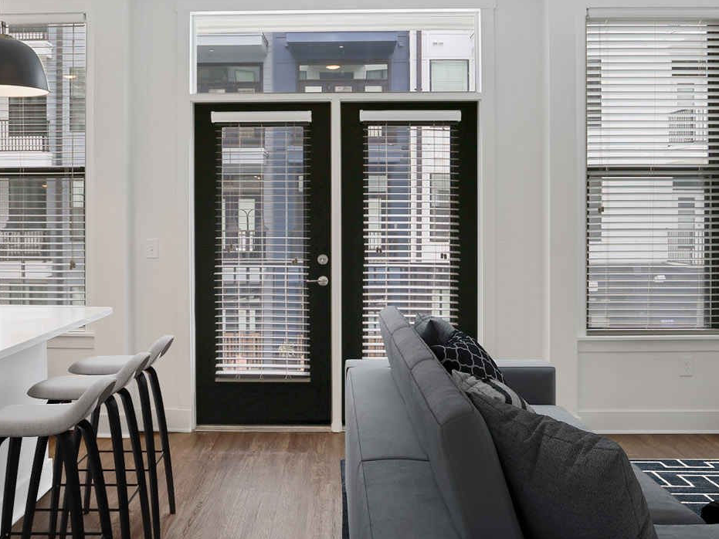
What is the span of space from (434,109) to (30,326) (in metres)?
2.89

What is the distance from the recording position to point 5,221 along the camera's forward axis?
505 centimetres

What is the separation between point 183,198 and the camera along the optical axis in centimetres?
498

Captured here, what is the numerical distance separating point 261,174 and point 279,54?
2.57 feet

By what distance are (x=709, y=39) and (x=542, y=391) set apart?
275cm

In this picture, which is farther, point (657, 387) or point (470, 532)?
point (657, 387)

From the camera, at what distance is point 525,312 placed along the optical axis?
512cm

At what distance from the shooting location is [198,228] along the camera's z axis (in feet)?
16.7

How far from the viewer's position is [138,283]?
502 cm

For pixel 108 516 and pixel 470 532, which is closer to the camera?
pixel 470 532

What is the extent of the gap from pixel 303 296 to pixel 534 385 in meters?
1.85

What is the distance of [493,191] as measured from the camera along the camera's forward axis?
5.06 m

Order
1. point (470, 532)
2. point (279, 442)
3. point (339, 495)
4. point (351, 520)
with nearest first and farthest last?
1. point (470, 532)
2. point (351, 520)
3. point (339, 495)
4. point (279, 442)

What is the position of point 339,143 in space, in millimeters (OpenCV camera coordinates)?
(-134, -798, 5069)

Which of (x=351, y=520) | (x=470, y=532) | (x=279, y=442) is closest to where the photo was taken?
(x=470, y=532)

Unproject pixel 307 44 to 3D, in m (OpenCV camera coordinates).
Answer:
(-0.34, -1.45, 5.13)

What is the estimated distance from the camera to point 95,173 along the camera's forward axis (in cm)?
487

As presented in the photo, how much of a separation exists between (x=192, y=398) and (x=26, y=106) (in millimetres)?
2139

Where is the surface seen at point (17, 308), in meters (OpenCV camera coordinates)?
(-1.68, 0.19, 3.89)

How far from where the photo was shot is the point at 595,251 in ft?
16.9

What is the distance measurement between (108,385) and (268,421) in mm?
2667

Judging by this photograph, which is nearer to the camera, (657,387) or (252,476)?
(252,476)

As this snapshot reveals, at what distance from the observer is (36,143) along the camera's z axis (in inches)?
197
